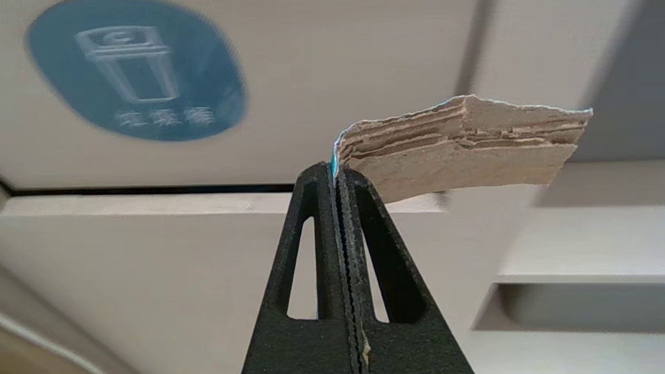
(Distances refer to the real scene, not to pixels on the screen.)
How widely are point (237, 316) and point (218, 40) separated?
0.318 m

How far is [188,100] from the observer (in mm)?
235

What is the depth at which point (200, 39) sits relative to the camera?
202 millimetres

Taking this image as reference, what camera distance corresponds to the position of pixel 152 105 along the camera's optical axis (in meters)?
0.238

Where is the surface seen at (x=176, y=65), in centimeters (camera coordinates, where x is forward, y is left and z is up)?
(21.5, 7.3, 5.7)

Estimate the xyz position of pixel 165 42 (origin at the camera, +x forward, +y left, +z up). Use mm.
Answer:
(203, 74, 64)

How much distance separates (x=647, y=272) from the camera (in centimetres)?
37.9

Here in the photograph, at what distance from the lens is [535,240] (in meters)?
0.396

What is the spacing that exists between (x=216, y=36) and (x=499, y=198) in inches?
6.84

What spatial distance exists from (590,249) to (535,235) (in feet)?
0.136

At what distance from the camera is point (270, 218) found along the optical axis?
11.79 inches

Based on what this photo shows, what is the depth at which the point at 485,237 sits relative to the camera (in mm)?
305

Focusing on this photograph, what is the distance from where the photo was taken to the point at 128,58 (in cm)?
21.1

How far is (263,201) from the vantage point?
0.299 metres

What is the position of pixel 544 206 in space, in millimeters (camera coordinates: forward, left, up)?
(414, -180, -17)
